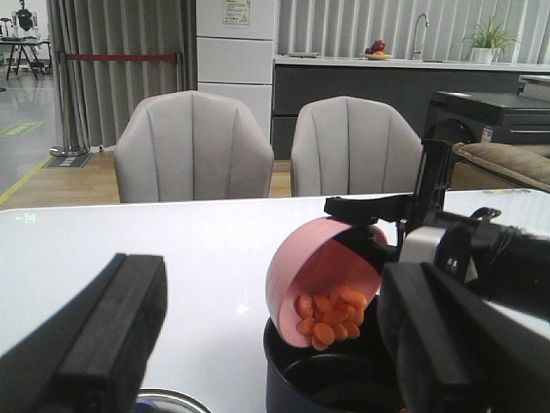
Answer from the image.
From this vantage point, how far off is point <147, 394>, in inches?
16.8 inches

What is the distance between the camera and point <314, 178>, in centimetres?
136.8 centimetres

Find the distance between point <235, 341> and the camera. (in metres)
0.514 metres

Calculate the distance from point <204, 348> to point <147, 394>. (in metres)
0.087 metres

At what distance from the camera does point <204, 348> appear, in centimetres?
49.9 centimetres

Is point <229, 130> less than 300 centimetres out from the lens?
yes

